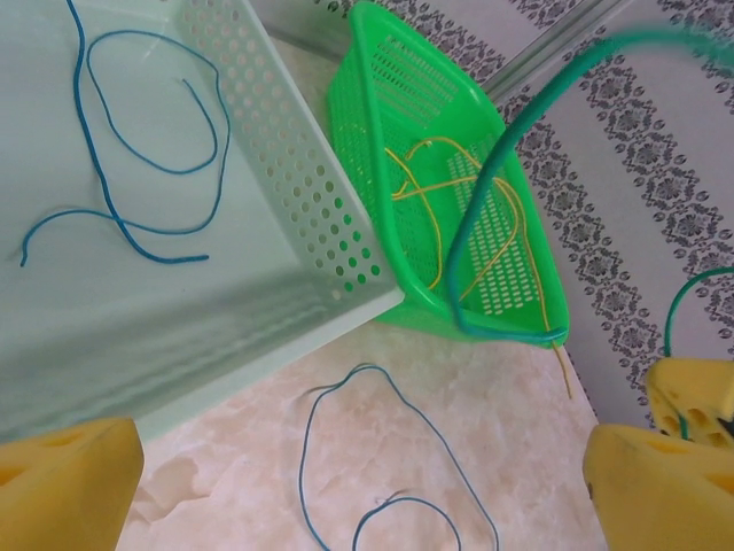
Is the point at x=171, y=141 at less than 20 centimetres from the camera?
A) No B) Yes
A)

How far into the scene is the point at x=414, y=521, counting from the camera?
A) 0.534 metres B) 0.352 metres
B)

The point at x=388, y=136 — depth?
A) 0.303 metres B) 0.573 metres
B)

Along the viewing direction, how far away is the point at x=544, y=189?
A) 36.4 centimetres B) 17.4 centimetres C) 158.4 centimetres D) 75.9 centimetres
D)

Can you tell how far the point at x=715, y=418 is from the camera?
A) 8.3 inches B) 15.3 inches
A)

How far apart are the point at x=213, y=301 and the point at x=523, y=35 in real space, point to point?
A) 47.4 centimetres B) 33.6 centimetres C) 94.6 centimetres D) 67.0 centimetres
D)

